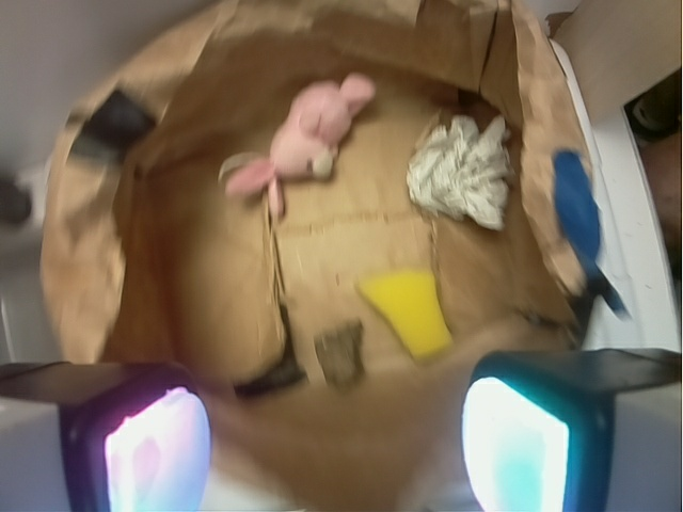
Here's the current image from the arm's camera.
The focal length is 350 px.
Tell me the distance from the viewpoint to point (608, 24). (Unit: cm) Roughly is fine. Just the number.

19

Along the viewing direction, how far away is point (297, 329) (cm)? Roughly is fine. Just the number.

24

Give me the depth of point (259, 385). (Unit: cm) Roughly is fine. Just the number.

23

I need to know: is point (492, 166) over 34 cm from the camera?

No

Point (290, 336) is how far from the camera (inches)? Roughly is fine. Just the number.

9

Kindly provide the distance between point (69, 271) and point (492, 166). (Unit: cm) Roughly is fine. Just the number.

23

